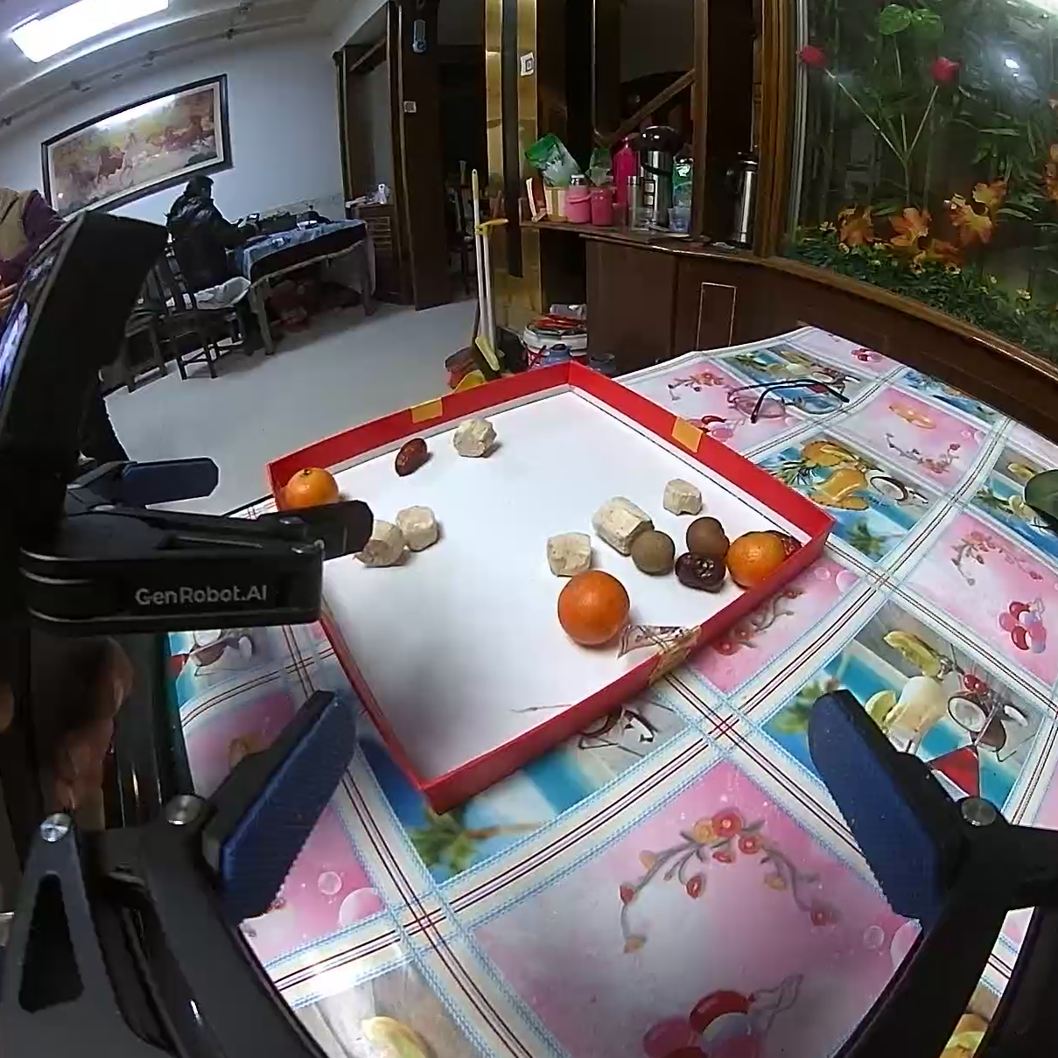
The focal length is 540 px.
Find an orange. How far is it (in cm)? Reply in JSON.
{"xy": [592, 607], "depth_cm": 23.3}
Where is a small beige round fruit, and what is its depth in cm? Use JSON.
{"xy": [651, 552], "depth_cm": 27.6}
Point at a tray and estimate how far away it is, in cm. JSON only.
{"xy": [461, 662], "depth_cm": 23.9}
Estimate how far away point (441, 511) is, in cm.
32.0
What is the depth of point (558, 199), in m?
1.648
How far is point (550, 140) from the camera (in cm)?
151.6
